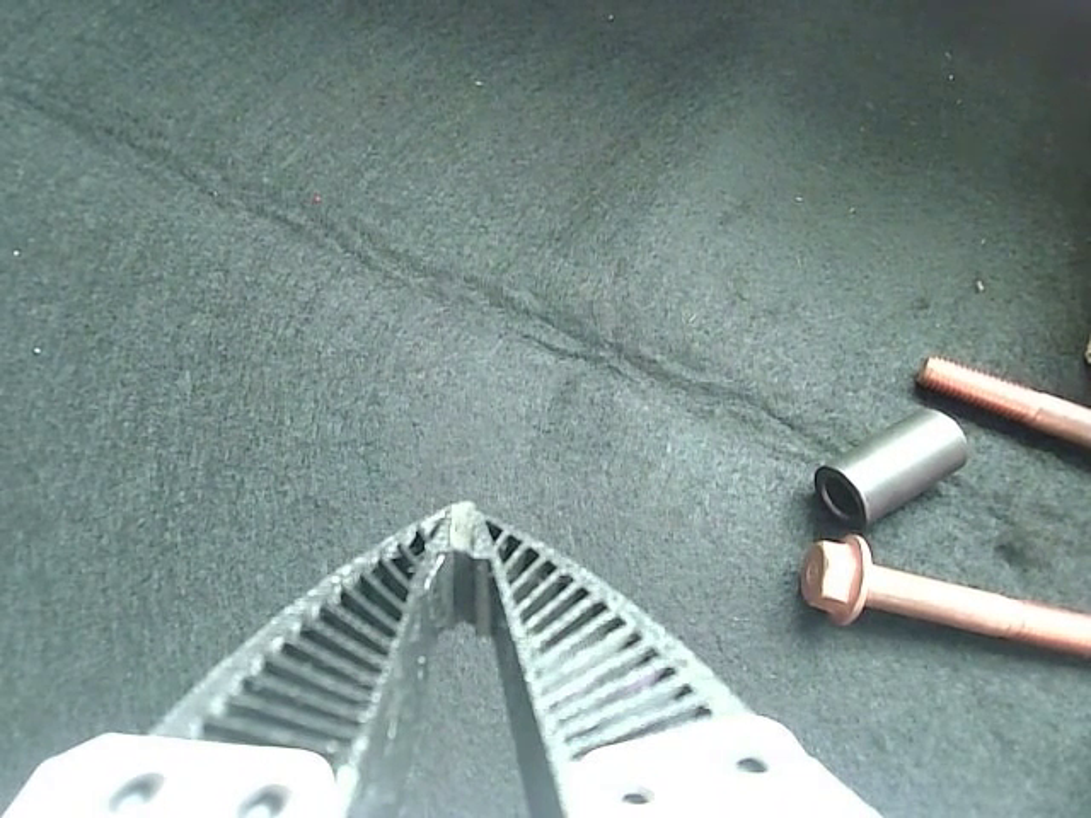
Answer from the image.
How much distance lies between the bolt at (955, 597) and the sleeve at (890, 466), point to point in inches? Reply in plain English. A straight line from the bolt to the sleeve would be 1.3 inches long.
I'm curious how wide the sleeve is. (Unit: inches) Reply in plain English. The sleeve is approximately 0.6 inches in width.
Sanity check: how long is the sleeve really in inches? Reply in plain English. Taking its longest dimension, the sleeve measures about 1.5 inches.
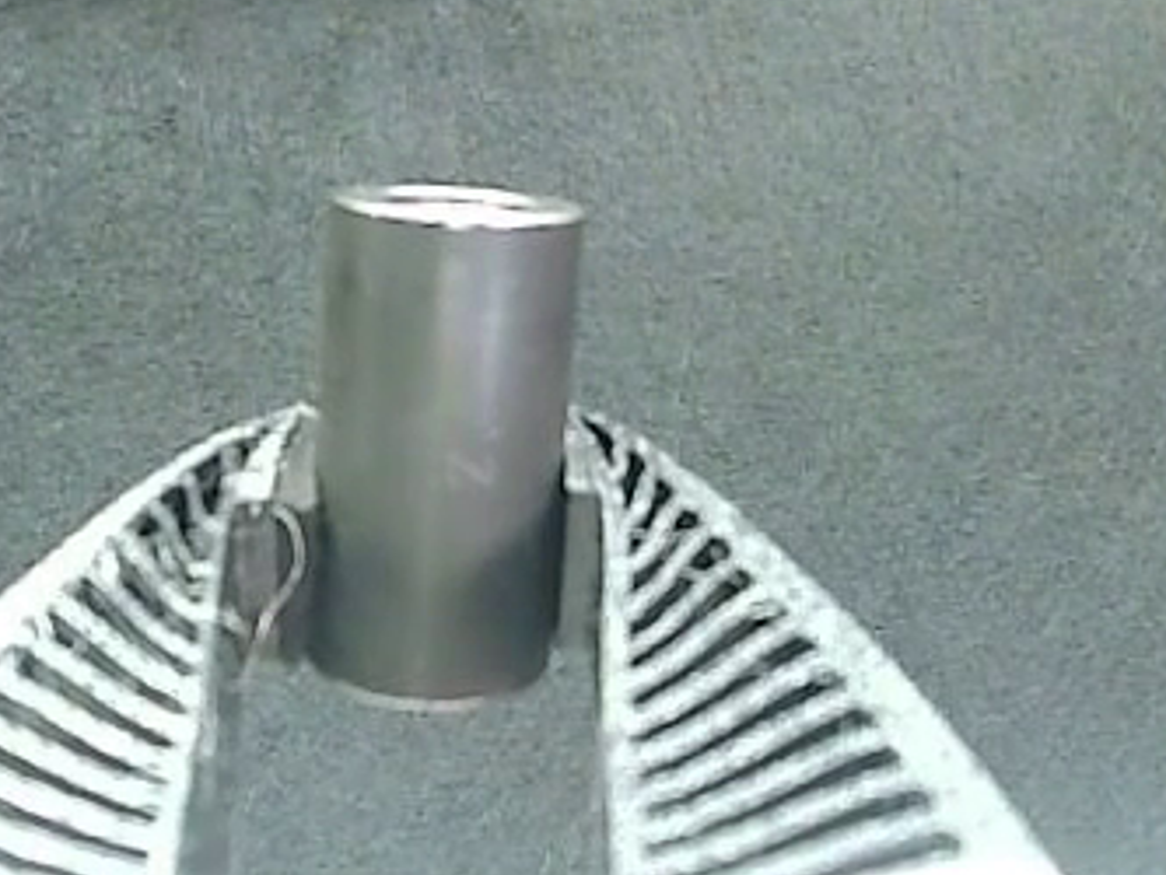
I'm curious how wide the steel sleeve is. (Unit: inches) Reply in plain English. The steel sleeve is approximately 0.7 inches in width.
Sanity check: how long is the steel sleeve really in inches? Reply in plain English. Taking its longest dimension, the steel sleeve measures about 1.5 inches.
